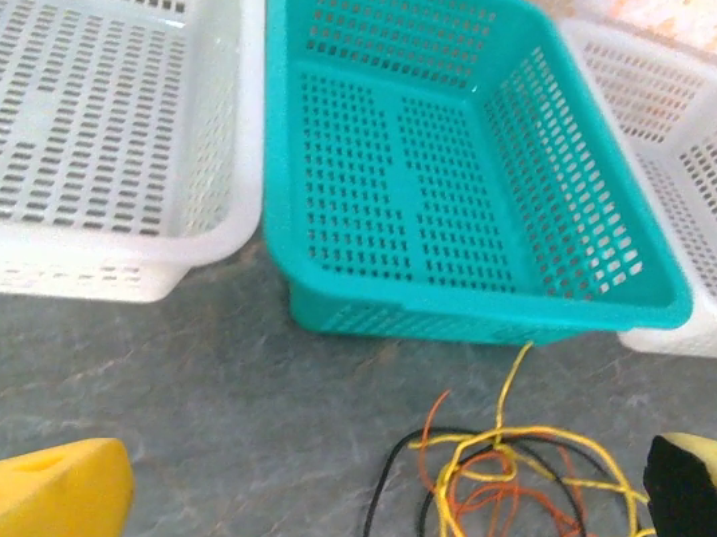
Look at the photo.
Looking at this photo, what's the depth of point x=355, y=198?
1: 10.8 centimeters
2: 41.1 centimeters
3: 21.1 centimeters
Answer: 2
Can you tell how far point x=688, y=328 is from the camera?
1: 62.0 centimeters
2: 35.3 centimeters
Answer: 2
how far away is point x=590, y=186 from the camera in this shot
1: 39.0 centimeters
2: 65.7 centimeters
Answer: 1
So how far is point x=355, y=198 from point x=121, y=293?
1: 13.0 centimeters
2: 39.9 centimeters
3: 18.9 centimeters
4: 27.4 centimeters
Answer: 3
